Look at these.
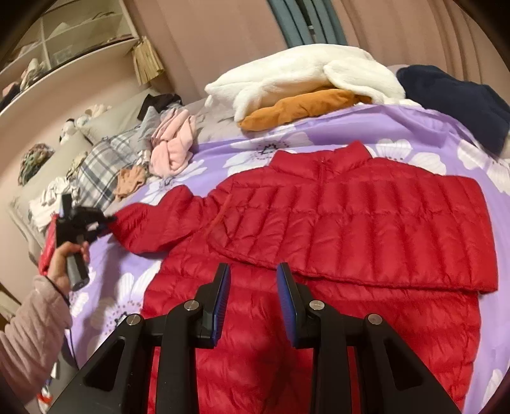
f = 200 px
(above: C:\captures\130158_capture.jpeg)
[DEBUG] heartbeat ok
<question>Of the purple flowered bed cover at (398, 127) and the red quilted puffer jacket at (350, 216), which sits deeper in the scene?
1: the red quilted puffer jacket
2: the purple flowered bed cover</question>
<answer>2</answer>
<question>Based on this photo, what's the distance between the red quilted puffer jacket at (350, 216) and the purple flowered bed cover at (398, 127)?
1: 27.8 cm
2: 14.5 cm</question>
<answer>1</answer>
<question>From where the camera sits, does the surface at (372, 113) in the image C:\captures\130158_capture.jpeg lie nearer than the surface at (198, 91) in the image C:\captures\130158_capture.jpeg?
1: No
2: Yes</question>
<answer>2</answer>
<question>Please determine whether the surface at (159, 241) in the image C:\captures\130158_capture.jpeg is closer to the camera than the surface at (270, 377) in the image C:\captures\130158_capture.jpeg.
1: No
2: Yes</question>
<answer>1</answer>
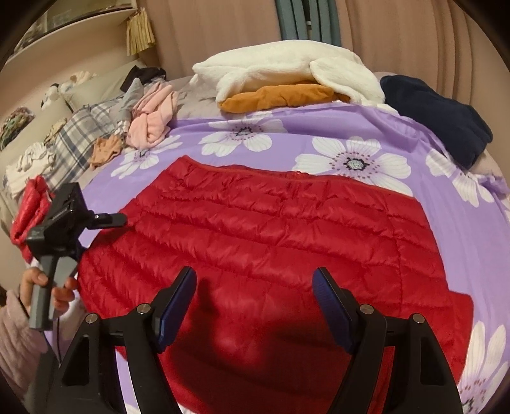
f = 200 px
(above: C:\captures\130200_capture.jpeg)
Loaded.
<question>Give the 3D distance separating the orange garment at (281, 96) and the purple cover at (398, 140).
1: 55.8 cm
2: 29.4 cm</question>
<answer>2</answer>
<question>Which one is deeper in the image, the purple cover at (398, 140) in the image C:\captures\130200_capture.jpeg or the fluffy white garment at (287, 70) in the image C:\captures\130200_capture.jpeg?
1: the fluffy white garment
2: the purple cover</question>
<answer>1</answer>
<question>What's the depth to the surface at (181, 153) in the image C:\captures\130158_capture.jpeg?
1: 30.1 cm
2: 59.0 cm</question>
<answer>2</answer>
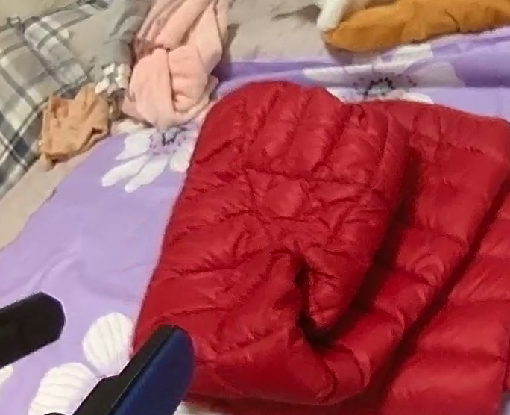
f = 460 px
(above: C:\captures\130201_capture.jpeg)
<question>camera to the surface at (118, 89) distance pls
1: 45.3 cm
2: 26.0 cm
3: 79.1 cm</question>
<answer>3</answer>
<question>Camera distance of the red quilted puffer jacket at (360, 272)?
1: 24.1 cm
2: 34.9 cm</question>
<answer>1</answer>
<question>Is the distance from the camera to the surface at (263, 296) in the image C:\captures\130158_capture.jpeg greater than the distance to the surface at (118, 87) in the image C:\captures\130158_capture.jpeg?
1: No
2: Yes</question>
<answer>1</answer>
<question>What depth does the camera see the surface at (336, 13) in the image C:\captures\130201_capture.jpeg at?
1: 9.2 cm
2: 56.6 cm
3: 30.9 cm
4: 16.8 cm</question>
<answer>2</answer>
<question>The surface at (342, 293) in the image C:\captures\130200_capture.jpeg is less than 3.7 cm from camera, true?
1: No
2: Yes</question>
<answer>1</answer>
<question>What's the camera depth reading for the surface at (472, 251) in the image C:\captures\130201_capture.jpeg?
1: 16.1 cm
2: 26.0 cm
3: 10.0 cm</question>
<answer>2</answer>
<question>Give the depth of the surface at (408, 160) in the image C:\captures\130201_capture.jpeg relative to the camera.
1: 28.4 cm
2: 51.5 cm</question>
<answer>1</answer>
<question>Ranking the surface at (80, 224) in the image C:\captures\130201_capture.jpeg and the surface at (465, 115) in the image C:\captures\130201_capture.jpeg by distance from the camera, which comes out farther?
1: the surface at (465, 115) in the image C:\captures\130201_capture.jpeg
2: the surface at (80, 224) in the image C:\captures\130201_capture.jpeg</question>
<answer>2</answer>
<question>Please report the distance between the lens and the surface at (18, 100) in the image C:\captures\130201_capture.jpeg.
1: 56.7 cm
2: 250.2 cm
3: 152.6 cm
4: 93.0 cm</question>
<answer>4</answer>
